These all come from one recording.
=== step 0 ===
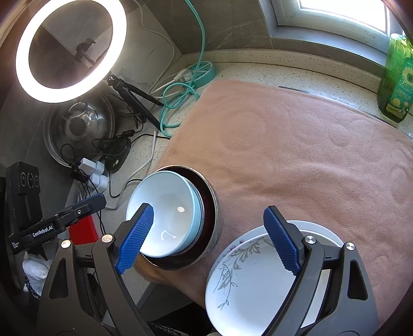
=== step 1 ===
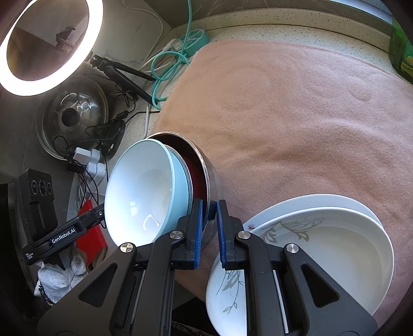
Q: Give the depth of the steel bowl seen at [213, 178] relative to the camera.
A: 12.7 cm
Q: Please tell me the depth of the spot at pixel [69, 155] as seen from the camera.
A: 33.8 cm
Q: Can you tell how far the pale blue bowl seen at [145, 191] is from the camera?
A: 15.7 cm
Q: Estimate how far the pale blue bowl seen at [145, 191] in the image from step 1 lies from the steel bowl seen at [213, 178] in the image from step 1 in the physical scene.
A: 7.8 cm
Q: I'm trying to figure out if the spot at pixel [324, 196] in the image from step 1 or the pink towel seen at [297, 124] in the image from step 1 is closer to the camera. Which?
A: The spot at pixel [324, 196] in the image from step 1
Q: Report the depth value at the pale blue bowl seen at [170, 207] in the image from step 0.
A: 19.7 cm
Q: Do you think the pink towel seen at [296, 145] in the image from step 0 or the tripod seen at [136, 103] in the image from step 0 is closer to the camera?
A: The pink towel
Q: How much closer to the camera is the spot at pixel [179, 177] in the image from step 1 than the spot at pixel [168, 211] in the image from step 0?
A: 8.4 cm
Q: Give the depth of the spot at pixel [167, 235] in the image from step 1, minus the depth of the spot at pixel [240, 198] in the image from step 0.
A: -14.7 cm
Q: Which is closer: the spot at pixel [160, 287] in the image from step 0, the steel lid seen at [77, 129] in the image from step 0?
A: The spot at pixel [160, 287] in the image from step 0
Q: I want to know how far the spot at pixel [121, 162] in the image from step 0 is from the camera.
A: 43.5 cm
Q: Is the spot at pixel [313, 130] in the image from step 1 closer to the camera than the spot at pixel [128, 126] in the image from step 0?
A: Yes
